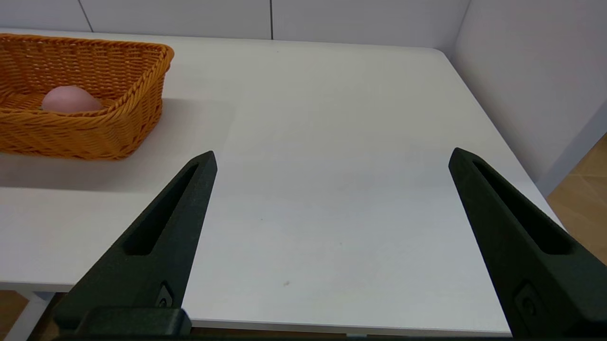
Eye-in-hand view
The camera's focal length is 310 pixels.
Query: Under 0.82 m from the camera, the spot at x=51, y=100?
Result: yes
Query: What is the depth value of the peach near x=70, y=100, in metres?
Result: Estimated at 0.366 m.
Query: From where the camera sits, does the basket near x=128, y=118 lie nearer than the spot at x=328, y=242?
Result: no
Query: depth of the spot at x=485, y=231
(in metres)
Result: Maybe 0.099 m.
Query: Relative to the camera, is the spot at x=486, y=222 farther off than the spot at x=386, y=213?
Result: no
Query: What's the depth to the spot at x=342, y=232, in metres?
Result: Looks like 0.300 m.
Query: dist the basket near x=128, y=118 to the peach near x=70, y=100, in metres?
Result: About 0.097 m.
